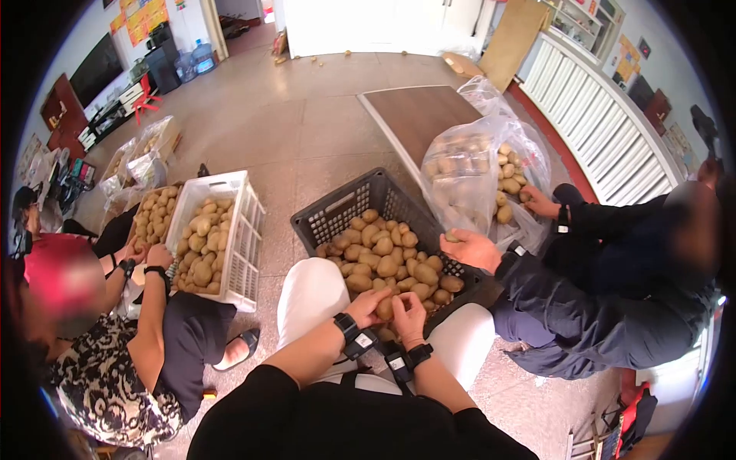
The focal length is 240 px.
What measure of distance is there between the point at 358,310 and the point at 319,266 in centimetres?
12.7

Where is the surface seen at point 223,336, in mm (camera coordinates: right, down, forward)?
(-398, 272, 511)

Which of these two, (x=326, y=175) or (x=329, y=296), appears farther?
(x=326, y=175)

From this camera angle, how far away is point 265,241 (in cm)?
93.5

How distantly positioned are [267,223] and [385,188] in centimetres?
53.8

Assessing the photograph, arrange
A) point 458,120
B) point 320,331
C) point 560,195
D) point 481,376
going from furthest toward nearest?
point 458,120
point 481,376
point 560,195
point 320,331

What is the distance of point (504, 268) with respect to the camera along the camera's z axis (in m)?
0.411

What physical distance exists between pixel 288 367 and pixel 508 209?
2.494ft

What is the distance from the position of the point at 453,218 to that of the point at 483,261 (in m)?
0.246

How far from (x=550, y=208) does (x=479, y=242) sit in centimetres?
42.0

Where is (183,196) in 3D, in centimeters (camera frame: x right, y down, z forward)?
(-74.8, -16.0, 71.7)

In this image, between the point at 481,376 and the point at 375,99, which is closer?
the point at 481,376

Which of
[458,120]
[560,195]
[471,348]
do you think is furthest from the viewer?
[458,120]

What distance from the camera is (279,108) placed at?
1.374 metres

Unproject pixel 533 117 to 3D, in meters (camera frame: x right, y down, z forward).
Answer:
(1.461, -1.072, 1.549)

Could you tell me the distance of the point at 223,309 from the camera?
1.681 ft

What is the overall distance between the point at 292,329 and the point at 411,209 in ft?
1.618

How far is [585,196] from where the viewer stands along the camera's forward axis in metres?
1.191

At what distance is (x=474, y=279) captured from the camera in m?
0.618

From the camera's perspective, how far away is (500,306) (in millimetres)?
458

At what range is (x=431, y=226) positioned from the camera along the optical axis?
26.52 inches

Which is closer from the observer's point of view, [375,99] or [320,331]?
[320,331]

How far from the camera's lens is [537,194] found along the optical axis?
2.118 feet
